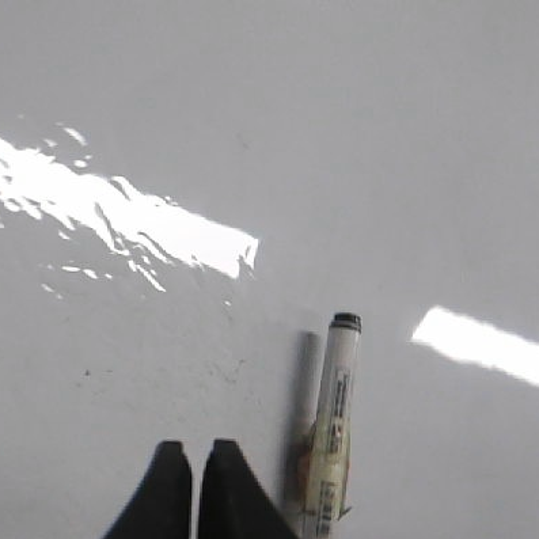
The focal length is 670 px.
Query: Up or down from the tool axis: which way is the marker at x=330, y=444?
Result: down
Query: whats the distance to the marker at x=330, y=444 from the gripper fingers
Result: 19.8 centimetres
